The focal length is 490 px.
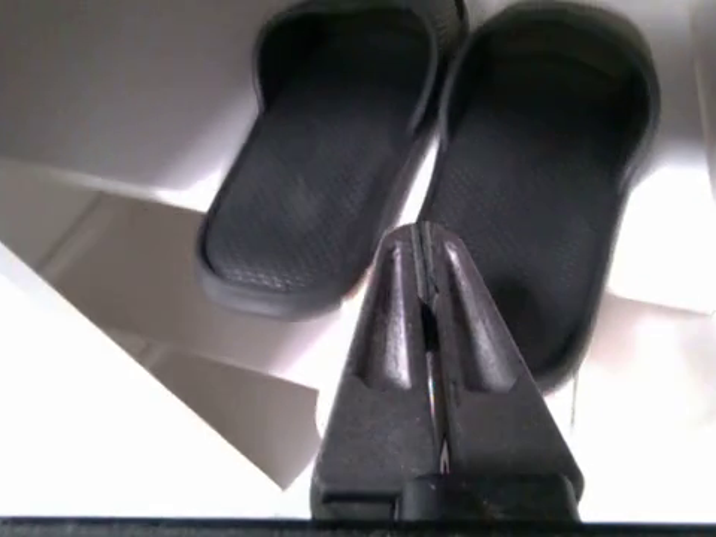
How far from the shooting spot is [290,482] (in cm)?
60.5

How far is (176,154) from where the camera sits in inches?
10.19

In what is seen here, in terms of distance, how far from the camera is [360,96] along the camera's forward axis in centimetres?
25.3

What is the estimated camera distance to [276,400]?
0.640m

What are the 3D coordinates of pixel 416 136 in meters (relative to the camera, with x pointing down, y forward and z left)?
(-0.065, 0.239, -0.029)

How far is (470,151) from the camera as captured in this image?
23.2cm

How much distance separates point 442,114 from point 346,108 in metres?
0.049

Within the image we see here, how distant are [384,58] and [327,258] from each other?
0.120 m

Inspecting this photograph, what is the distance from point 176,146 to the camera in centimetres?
26.0

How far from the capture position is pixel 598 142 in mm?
225

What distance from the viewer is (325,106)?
253 millimetres

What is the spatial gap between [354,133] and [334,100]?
0.083 feet

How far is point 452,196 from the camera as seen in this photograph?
0.227m

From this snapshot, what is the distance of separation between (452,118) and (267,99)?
0.097 metres

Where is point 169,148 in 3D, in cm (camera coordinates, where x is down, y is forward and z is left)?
(-6.2, 26.0, 9.7)

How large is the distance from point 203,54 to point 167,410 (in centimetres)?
24.6

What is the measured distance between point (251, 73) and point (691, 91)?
0.240 meters

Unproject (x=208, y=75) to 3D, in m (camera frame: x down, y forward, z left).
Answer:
(-0.109, 0.282, 0.084)
